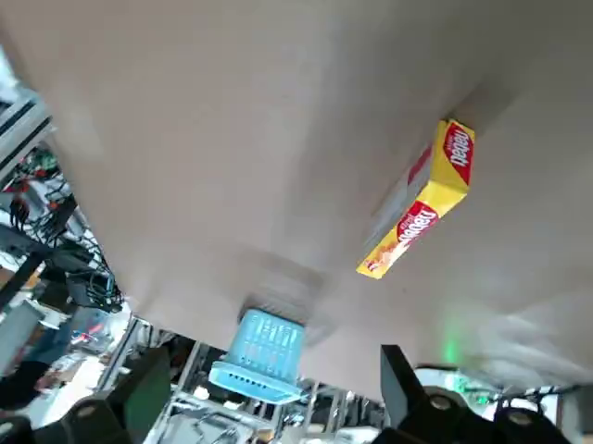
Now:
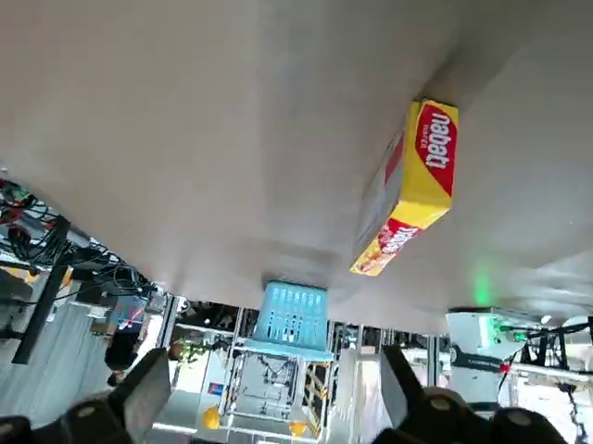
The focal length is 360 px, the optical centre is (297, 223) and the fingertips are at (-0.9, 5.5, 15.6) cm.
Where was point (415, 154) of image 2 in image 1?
[443, 153]
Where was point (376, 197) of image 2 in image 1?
[395, 200]
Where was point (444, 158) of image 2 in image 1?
[464, 160]
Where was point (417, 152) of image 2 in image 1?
[444, 151]
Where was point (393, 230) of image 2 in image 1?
[414, 214]
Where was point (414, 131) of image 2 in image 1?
[442, 138]
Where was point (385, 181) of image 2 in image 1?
[409, 181]
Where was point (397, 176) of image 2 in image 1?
[424, 171]
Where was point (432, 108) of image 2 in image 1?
[456, 126]
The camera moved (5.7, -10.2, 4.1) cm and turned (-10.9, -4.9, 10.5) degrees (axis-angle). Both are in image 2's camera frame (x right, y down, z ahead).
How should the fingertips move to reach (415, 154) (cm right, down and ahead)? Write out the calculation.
Match in image 1: (443, 153)
Lens distortion: small
With the camera's turn undone = (443, 153) rotated by (10.9, 4.9, -10.5) degrees = (468, 42)
Disparity in y = 42 - 154 = -112 px
Pixels from centre = 42 - 223 = -181 px
Depth = (focal length · move down - pixels from centre · move ahead) / disparity = (360 · (-10.2) - (-181) · 4.1) / (-112) = (-3672 - (-742.1)) / (-112) = -2929.9 / (-112) = 26.2 cm
Right of the camera = (x - centre x) · depth / focal length = (415 - 297) · 26.2 / 360 = 8.6 cm
Down from the camera = (y - centre y) · depth / focal length = (154 - 223) · 26.2 / 360 = -5.0 cm
Offset = (right, down, depth) - fingertips = (8.6, -5.0, 26.2) - (-0.9, 5.5, 15.6) = (9.5, -10.5, 10.6) cm
Between the fingers? no
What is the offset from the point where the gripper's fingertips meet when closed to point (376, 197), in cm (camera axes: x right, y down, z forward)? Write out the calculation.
Match in image 1: (395, 200)
Lens distortion: small
With the camera's turn undone = (395, 200) rotated by (10.9, 4.9, -10.5) degrees = (420, 106)
Disparity in y = 106 - 197 = -91 px
Pixels from centre = 106 - 223 = -117 px
Depth = (focal length · move down - pixels from centre · move ahead) / disparity = (360 · (-10.2) - (-117) · 4.1) / (-91) = (-3672 - (-479.7)) / (-91) = -3192.3 / (-91) = 35.1 cm
Right of the camera = (x - centre x) · depth / focal length = (376 - 297) · 35.1 / 360 = 7.7 cm
Down from the camera = (y - centre y) · depth / focal length = (197 - 223) · 35.1 / 360 = -2.5 cm
Offset = (right, down, depth) - fingertips = (7.7, -2.5, 35.1) - (-0.9, 5.5, 15.6) = (8.6, -8.0, 19.5) cm
Between the fingers? no
